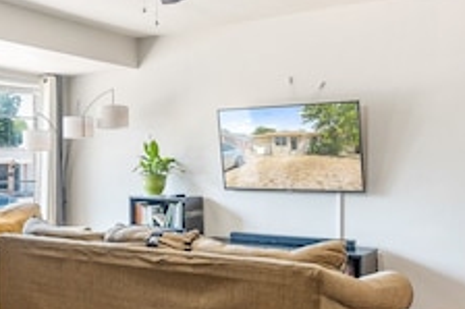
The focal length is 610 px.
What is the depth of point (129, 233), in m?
3.110
